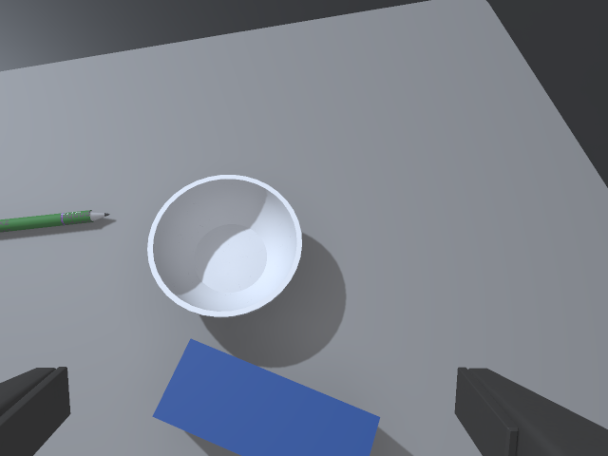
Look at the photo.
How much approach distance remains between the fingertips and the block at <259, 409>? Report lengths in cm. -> 9.2
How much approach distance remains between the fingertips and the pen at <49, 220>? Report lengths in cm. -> 17.1
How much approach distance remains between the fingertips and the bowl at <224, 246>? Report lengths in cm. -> 17.0
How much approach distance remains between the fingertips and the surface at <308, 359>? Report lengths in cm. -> 13.8
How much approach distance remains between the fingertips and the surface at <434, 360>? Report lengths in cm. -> 14.0
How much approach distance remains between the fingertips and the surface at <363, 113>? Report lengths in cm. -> 23.6
